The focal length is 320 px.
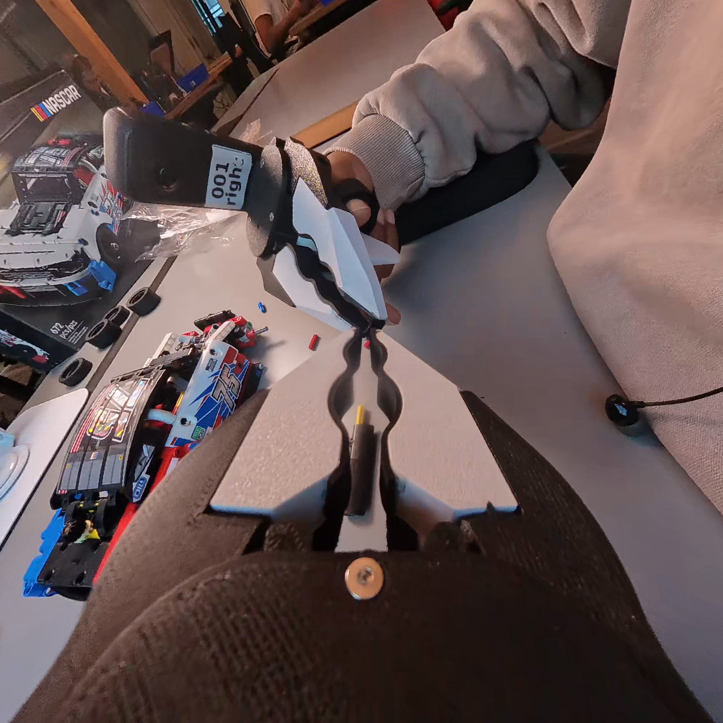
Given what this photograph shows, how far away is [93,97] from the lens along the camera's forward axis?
5.588 ft

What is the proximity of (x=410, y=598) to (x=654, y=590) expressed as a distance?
14.2cm

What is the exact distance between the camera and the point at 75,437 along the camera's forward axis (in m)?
0.23

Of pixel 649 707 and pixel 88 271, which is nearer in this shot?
pixel 649 707

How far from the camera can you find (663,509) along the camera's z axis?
0.13 metres

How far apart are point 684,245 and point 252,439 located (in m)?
0.19

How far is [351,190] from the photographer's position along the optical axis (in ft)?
0.61

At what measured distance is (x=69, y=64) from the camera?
103.78 inches

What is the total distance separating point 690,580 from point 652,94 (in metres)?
0.22

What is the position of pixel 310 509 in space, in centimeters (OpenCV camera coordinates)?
(-1.1, 3.2, 6.8)

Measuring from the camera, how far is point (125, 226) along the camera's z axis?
0.59 metres

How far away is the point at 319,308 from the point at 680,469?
0.614ft

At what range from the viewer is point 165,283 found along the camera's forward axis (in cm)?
54.0

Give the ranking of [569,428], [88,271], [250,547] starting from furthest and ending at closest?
[88,271], [569,428], [250,547]

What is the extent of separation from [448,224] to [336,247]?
19.2cm

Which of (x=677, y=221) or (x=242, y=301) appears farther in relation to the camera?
(x=242, y=301)

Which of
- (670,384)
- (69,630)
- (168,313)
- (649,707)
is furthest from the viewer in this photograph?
(168,313)

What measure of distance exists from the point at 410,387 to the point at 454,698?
0.07 metres

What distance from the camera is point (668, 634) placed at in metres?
0.12

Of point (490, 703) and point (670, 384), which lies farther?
point (670, 384)

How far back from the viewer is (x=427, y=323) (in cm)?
25.0

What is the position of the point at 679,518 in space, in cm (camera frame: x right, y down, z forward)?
(13.4, 6.6, 13.1)

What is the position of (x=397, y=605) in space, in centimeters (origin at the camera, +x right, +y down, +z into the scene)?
(0.5, 3.6, 4.7)
